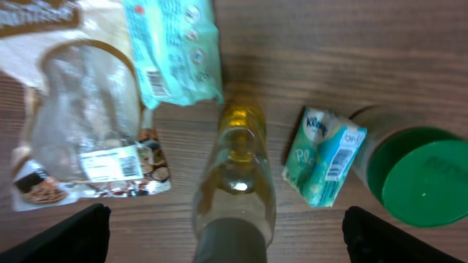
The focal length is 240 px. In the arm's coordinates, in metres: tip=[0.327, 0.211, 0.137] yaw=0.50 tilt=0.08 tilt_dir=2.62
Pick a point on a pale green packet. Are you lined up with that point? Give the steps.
Pale green packet: pixel (172, 30)
Where the gripper would land: (231, 216)
Gap right in the image ≈ -0.053 m
Gap up in the image ≈ 0.074 m
Image right, in the arm's axes = (cos(yaw), sin(yaw)) = (cos(0.50), sin(0.50)) = (0.878, 0.479)
Image up, in the arm's axes = (-sin(yaw), cos(yaw)) = (-0.479, 0.878)
Move = gap right × image right + gap up × image up = -0.053 × (0.878, 0.479) + 0.074 × (-0.479, 0.878) = (-0.082, 0.040) m
New position = tip + move = (0.327, 0.211) + (-0.082, 0.040) = (0.245, 0.251) m
Length of the move = √((-0.082)² + 0.040²) = 0.091 m
Lined up (within 0.02 m)? 0.091 ≥ 0.02, so no
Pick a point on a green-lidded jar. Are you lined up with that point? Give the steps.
Green-lidded jar: pixel (410, 166)
Where the gripper would land: (231, 216)
Gap right in the image ≈ 0.109 m
Gap up in the image ≈ -0.007 m (measured parallel to the ground, though from here the point appears above the landing spot)
Image right, in the arm's axes = (cos(yaw), sin(yaw)) = (cos(0.50), sin(0.50)) = (0.878, 0.479)
Image up, in the arm's axes = (-sin(yaw), cos(yaw)) = (-0.479, 0.878)
Move = gap right × image right + gap up × image up = 0.109 × (0.878, 0.479) + (-0.007) × (-0.479, 0.878) = (0.099, 0.046) m
New position = tip + move = (0.327, 0.211) + (0.099, 0.046) = (0.426, 0.257) m
Length of the move = √(0.099² + 0.046²) = 0.109 m
Lined up (within 0.02 m)? 0.109 ≥ 0.02, so no
